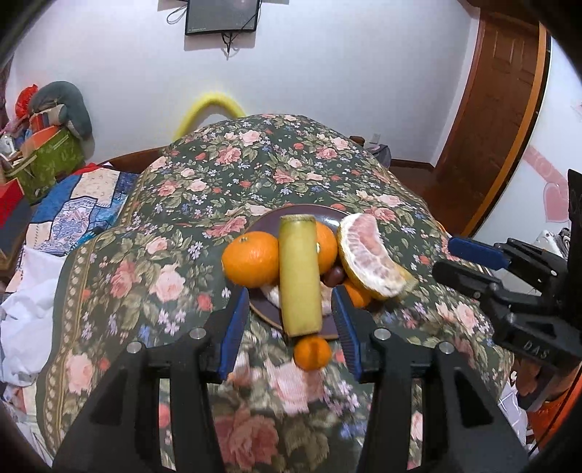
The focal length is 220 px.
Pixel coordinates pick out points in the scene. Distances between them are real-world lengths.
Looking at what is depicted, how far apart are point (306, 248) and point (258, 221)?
0.120 m

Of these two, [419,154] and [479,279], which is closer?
[479,279]

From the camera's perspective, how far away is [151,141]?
1162mm

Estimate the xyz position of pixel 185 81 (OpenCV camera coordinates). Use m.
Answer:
(-0.622, -0.900, 0.977)

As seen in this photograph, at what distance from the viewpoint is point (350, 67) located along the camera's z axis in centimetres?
115.5

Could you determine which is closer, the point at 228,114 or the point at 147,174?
the point at 147,174

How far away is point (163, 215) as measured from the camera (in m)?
0.368

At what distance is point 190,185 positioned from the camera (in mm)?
425

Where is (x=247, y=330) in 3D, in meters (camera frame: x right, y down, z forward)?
(-0.043, 0.095, 0.204)

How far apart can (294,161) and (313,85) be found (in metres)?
1.070

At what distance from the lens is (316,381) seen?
0.574 ft

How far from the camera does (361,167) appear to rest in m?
0.531

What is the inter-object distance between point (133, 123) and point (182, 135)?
0.364 m

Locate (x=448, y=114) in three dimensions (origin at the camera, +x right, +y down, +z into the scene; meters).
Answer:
(1.543, -1.180, 1.558)

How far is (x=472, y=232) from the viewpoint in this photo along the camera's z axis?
42.10 inches

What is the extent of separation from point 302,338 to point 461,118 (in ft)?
7.618

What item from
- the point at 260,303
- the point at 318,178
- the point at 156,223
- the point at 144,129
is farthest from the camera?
the point at 144,129

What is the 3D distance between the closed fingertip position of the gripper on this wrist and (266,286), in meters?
0.100

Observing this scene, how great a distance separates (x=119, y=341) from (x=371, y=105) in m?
1.832

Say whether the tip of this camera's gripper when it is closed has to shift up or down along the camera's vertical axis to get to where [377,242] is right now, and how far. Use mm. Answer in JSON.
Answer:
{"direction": "up", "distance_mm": 25}

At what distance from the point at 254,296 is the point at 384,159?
4.962ft

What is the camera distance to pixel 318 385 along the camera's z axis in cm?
17.1

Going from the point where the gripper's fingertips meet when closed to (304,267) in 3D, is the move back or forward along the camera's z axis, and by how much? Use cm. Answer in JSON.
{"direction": "forward", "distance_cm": 6.0}

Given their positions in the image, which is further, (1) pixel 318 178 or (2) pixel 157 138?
(2) pixel 157 138

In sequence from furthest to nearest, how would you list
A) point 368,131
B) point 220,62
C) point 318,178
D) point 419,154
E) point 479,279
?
point 419,154 → point 368,131 → point 220,62 → point 318,178 → point 479,279

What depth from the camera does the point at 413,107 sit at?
147.3cm

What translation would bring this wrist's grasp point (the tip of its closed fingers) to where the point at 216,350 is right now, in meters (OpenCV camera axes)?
(-0.027, 0.007, -0.061)
